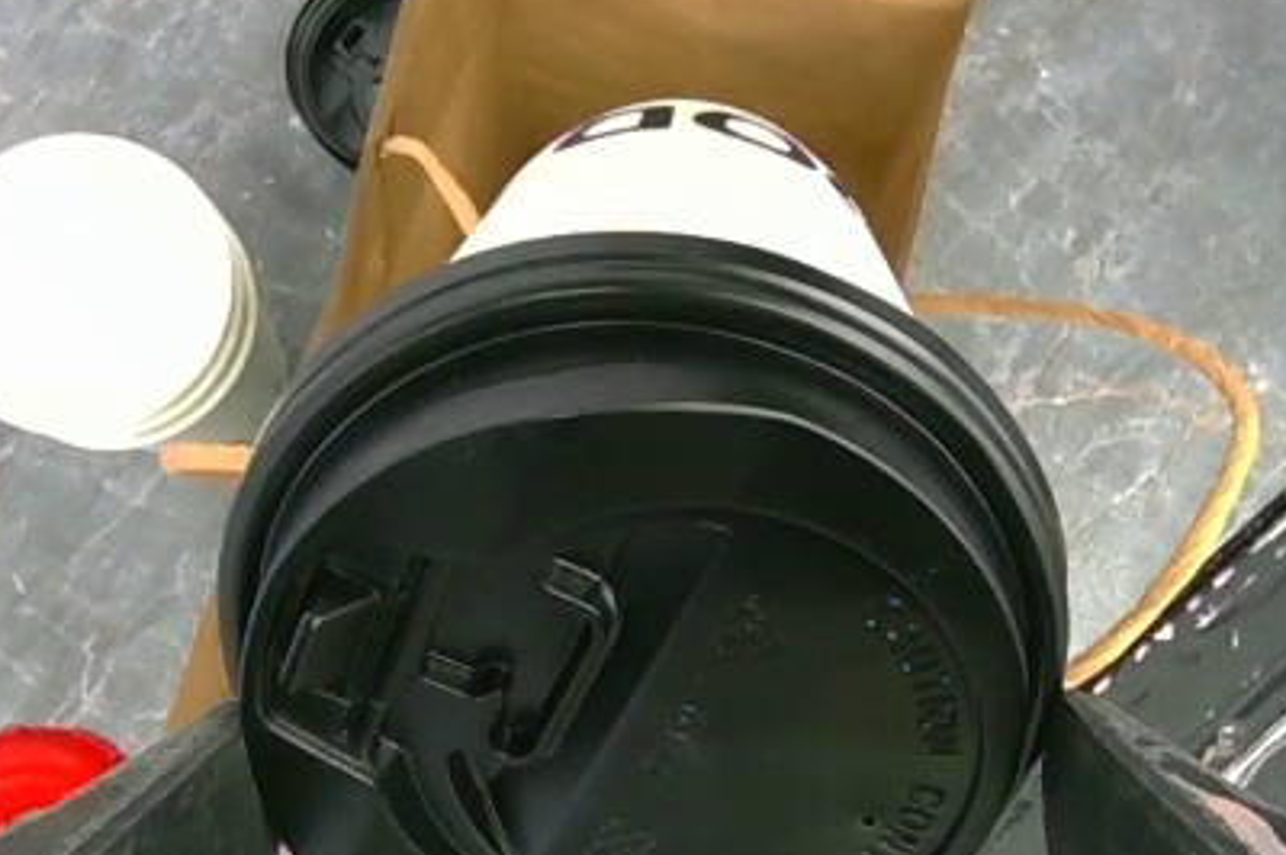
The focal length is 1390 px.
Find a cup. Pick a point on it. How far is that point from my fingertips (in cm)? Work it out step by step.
Where the fingertips would meet: at (659, 722), depth ≈ 14.9 cm
Cup: at (101, 335), depth ≈ 39.9 cm
Forward = object depth - fingertip depth = 39.9 - 14.9 = 25.0 cm
Right of the fingertips ≈ -16.4 cm
Down from the fingertips ≈ -8.0 cm
Straight-line distance = √(forward² + right² + down²) = √(25.0² + (-16.4)² + (-8.0)²) = 31.0 cm
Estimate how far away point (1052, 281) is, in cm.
56.7
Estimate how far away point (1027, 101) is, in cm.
57.3
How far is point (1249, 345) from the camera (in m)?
0.569
